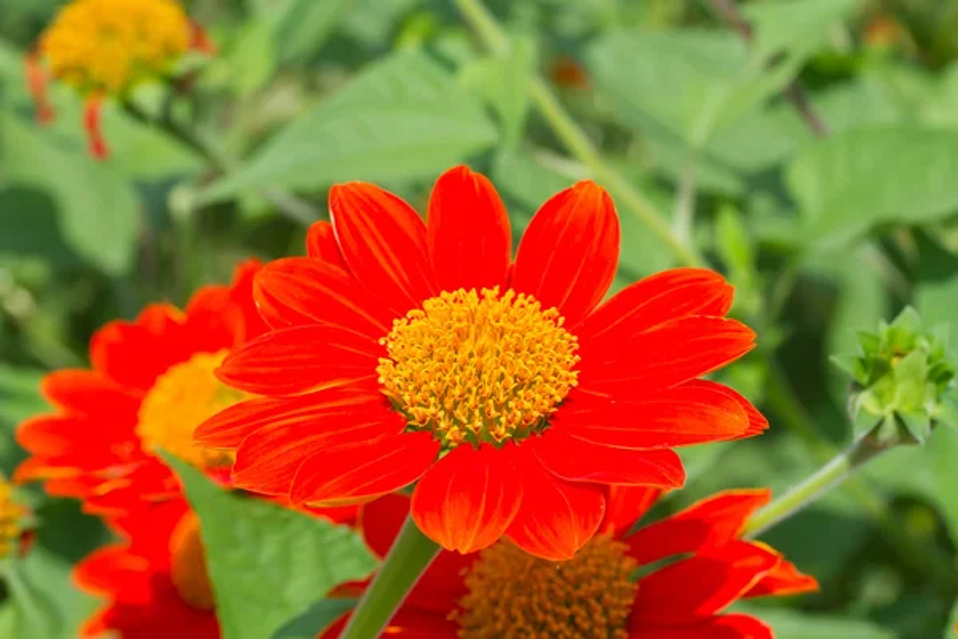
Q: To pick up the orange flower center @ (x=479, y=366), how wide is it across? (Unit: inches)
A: 1.1 inches.
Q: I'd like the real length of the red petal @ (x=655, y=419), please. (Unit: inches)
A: 1.0 inches.
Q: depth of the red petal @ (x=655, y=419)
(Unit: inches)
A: 9.4 inches.
